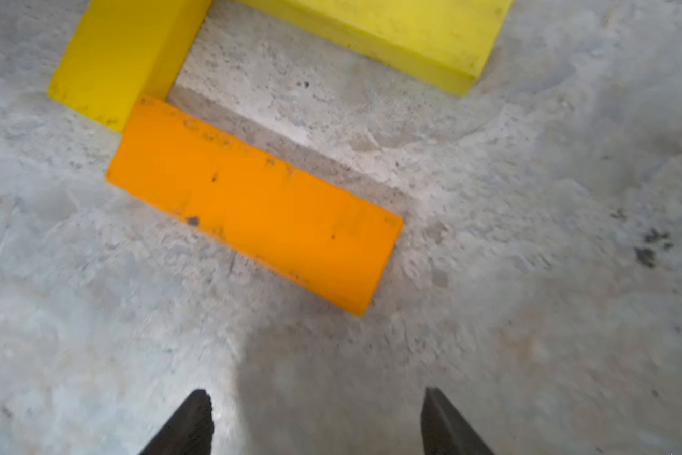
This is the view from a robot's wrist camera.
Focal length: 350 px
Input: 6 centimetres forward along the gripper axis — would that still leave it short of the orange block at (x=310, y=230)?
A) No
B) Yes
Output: A
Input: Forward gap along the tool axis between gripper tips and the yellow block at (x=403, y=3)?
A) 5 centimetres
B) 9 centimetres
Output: A
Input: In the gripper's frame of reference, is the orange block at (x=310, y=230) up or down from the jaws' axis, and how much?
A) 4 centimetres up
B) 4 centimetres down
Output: A
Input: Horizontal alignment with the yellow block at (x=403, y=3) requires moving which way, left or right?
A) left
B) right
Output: B
